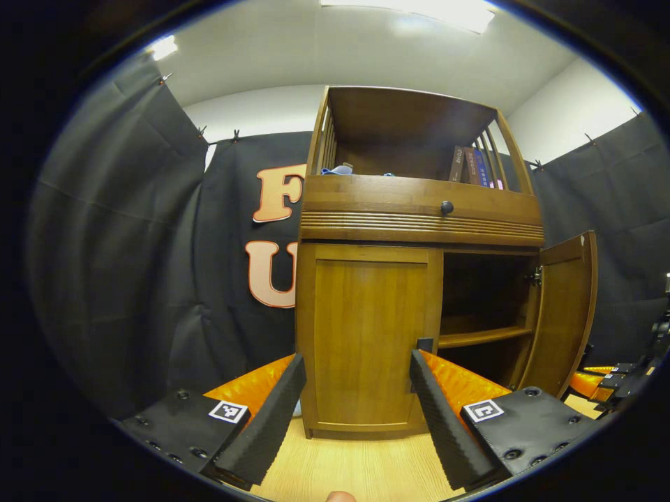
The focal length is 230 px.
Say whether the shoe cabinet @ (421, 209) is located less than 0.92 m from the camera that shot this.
Yes.
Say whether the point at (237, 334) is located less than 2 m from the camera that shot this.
Yes.
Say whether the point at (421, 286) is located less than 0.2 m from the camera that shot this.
No.
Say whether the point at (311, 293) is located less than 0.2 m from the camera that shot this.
No.
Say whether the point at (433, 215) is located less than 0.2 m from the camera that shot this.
No.
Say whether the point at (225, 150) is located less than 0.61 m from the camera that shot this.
No.
